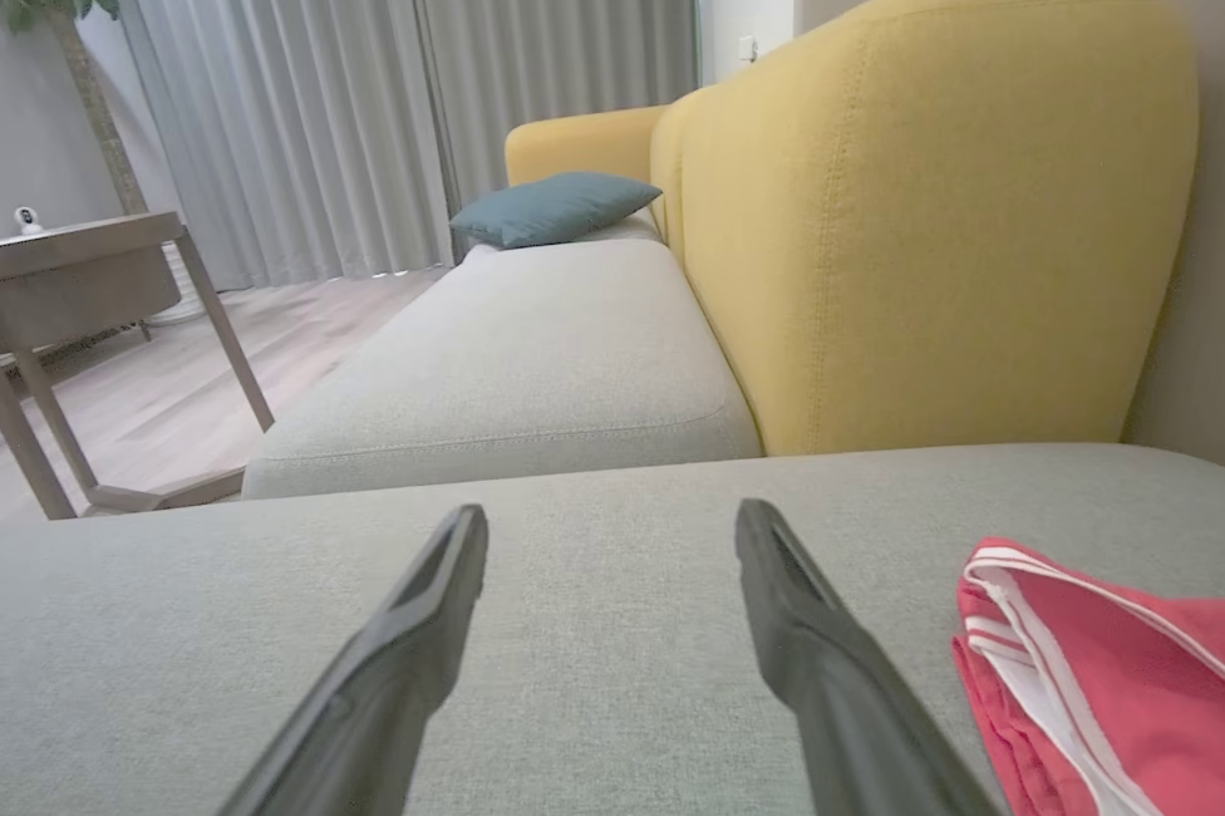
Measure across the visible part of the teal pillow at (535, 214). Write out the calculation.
True span: about 53.6 cm
Edge pixels: (465, 234), (648, 183)
Apparent span = sqrt((648 - 465)^2 + (234 - 183)^2) = 190 px
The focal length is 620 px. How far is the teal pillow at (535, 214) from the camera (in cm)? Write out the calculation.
Depth = focal length * true span / apparent span = 620 * 53.6 / 190 = 174.9 cm
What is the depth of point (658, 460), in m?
0.620
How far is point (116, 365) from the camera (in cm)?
247.3
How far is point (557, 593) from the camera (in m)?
0.319
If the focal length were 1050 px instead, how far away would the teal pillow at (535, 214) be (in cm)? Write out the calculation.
Depth = focal length * true span / apparent span = 1050 * 53.6 / 190 = 296.2 cm
